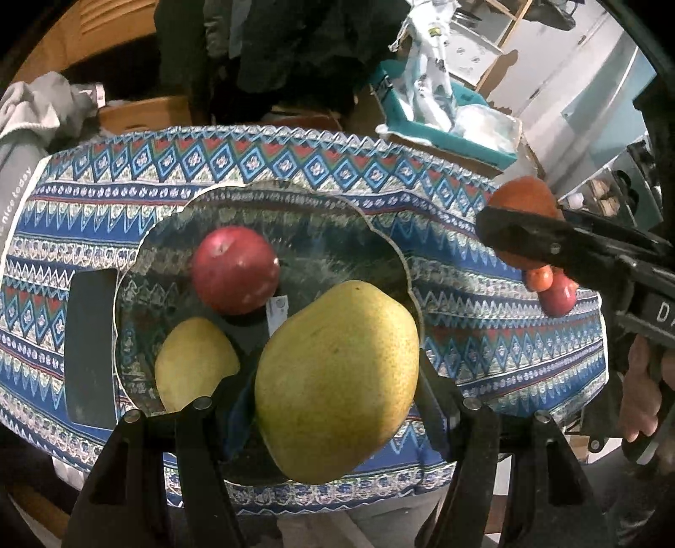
How far into the scene is pixel x=360, y=476, counting from the camera?
approx. 17.9 centimeters
what is distance of pixel x=350, y=170 to the camera
approx. 28.5 centimeters
Tell me if pixel x=247, y=298 is beyond 9.3 centimeters from the camera. Yes or no?
yes
Find the distance between pixel x=457, y=217 and the camera.
approx. 30.6 centimeters
distance from camera to pixel x=132, y=274?
approx. 20.0 centimeters
camera to pixel x=168, y=288 distance pls
approx. 21.1 centimeters
What is the depth value of pixel x=334, y=253?
approx. 23.3 centimeters
